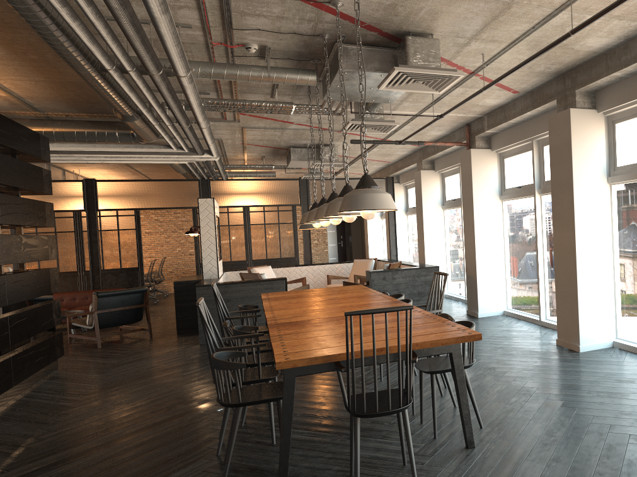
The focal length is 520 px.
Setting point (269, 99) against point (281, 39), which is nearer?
point (281, 39)

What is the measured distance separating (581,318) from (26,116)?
7.25 metres

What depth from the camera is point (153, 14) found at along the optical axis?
337 centimetres

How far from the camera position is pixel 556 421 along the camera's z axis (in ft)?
11.2

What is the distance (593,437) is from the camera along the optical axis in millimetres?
3070

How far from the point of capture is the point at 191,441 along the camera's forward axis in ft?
13.7

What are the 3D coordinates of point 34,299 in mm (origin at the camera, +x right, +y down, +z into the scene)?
(-2925, 674, 6929)

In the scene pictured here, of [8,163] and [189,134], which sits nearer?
[8,163]

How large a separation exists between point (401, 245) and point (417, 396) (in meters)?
9.23

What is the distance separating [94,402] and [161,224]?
1155 cm

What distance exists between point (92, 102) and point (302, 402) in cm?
451

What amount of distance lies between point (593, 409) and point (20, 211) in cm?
595

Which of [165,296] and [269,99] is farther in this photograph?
[165,296]

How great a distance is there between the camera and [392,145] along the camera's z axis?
10241mm

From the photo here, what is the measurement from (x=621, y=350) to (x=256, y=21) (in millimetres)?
4674

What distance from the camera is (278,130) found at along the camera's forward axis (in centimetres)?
881

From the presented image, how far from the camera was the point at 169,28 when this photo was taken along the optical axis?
359 cm

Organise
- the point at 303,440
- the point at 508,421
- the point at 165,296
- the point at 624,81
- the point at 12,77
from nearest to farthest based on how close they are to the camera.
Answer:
the point at 508,421
the point at 303,440
the point at 624,81
the point at 12,77
the point at 165,296

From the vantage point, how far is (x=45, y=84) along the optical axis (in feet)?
21.1

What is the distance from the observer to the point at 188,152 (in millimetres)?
8634

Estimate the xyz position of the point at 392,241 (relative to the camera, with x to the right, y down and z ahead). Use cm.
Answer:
(174, 8, 1269)

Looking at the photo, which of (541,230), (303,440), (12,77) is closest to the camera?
(303,440)

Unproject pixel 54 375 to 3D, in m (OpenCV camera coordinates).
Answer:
(-2.80, 1.55, 7.04)
